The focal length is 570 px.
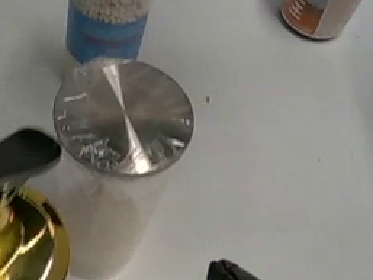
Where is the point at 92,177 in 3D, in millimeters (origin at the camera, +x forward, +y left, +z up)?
(268, 45, -18)

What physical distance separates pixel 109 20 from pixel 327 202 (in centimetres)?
21.7

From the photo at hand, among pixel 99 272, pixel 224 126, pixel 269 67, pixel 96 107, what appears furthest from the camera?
pixel 269 67

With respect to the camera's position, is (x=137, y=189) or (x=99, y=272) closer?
(x=137, y=189)

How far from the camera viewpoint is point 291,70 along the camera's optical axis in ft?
1.74

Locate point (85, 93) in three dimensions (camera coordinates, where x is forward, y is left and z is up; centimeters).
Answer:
(27.8, 5.0, 2.3)

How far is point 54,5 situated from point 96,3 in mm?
145

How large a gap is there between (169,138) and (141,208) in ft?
0.16

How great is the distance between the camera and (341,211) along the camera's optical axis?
462 millimetres

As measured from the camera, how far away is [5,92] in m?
0.45

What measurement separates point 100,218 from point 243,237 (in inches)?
6.13

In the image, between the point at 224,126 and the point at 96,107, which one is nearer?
the point at 96,107

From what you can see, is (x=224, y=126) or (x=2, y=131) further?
(x=224, y=126)

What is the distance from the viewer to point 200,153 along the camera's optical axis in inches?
18.18

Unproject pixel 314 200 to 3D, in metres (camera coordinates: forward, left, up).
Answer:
(0.461, -0.097, -0.048)

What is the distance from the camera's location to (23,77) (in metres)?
0.46

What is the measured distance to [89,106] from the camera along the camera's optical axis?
10.81 inches

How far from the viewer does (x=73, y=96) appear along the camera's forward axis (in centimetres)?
27.6

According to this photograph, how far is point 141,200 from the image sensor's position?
295 millimetres

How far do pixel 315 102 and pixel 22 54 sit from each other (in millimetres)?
252

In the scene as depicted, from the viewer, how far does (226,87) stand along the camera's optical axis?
504 millimetres

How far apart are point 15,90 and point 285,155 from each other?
0.733 feet

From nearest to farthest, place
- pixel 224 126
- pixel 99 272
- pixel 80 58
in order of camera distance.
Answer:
pixel 99 272
pixel 80 58
pixel 224 126
